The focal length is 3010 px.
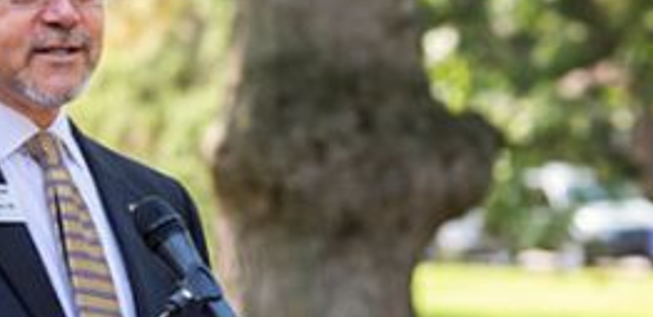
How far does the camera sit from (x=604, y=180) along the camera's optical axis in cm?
2899

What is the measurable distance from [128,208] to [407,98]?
5.47m

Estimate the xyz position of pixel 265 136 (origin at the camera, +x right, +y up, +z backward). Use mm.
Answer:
(-197, 72, -9713)

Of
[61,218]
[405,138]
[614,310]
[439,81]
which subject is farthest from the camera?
[614,310]

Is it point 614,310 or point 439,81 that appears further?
point 614,310

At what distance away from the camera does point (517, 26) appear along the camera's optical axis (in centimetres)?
2892

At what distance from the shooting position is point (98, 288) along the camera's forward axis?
4.17m

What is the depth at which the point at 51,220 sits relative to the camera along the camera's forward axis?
4211 millimetres

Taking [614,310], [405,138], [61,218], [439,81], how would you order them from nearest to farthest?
[61,218] → [405,138] → [439,81] → [614,310]

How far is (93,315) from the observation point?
4.14 m

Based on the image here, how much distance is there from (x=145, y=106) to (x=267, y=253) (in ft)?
74.1

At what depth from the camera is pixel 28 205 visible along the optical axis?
4219 mm

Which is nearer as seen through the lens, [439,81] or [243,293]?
[243,293]

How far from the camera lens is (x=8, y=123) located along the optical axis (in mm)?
4209

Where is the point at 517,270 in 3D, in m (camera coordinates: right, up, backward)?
(3.37, -1.98, -53.13)

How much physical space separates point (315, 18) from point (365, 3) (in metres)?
0.17

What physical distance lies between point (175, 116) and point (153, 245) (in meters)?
27.6

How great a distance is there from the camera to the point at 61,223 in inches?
165

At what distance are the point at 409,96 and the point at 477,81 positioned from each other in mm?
18921

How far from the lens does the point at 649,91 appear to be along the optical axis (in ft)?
93.5

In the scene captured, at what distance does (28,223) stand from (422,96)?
5702mm

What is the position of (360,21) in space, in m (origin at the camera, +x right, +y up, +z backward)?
(0.11, 0.45, -9.86)

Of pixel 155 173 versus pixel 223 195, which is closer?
pixel 155 173
